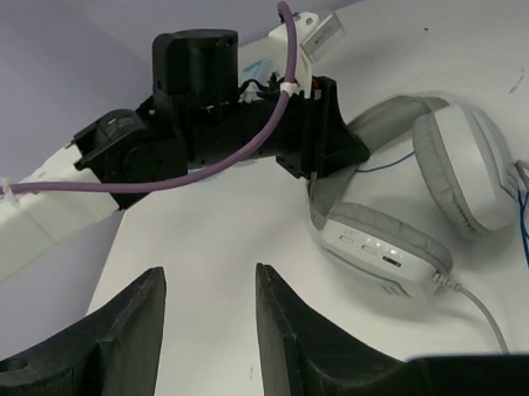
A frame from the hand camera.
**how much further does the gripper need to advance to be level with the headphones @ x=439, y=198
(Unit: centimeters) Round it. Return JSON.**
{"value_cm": 15}

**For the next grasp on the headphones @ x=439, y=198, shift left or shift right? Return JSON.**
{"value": "right"}

